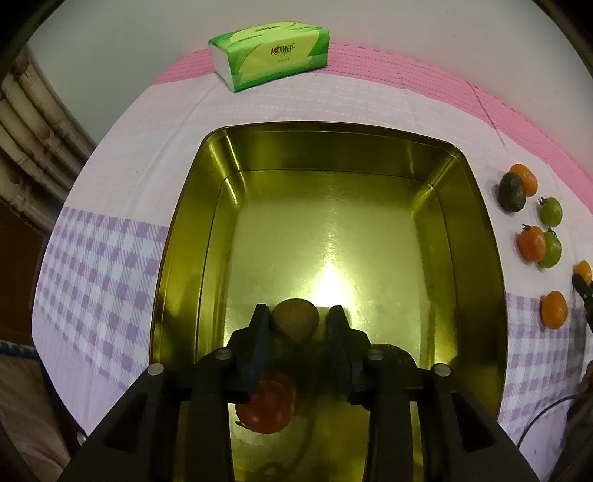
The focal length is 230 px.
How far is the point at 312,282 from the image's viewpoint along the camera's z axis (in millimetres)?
137

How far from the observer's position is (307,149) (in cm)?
14.2

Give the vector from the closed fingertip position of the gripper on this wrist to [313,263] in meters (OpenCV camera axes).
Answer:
(0.010, -0.027, 0.010)

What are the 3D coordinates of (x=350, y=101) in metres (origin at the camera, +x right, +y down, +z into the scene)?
(0.057, -0.159, 0.201)

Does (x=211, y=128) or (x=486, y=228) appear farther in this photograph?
(x=211, y=128)

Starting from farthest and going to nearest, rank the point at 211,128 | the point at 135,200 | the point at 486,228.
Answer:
the point at 211,128, the point at 135,200, the point at 486,228

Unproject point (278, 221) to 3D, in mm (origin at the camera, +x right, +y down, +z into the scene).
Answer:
(-13, -19, 150)

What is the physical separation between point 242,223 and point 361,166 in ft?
0.309

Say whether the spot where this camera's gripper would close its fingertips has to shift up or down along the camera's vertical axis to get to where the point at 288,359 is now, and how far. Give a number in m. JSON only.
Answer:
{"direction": "down", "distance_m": 0.028}

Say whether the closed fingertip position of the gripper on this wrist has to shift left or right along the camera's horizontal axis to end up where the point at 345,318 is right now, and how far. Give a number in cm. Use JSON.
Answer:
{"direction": "right", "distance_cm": 2.4}

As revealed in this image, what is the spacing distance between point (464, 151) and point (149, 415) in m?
0.303

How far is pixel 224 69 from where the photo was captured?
0.656 feet

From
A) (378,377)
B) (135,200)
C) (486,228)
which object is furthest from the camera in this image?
(135,200)

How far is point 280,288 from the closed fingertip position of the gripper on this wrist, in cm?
1.6

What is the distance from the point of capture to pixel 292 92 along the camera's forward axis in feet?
0.688

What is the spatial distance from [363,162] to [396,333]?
0.117 metres

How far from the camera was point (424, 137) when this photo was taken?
0.118m

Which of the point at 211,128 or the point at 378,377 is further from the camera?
the point at 211,128

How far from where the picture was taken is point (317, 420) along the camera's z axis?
0.108m

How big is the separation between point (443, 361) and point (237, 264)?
0.151 metres

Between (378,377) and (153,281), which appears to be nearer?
(378,377)

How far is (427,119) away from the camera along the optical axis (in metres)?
0.194

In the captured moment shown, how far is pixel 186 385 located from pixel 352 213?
0.138 m

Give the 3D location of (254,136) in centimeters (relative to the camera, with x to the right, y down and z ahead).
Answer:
(-2.7, -7.2, 13.0)

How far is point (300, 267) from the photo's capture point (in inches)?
5.50

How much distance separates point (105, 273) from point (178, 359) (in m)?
0.116

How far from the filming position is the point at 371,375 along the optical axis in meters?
0.070
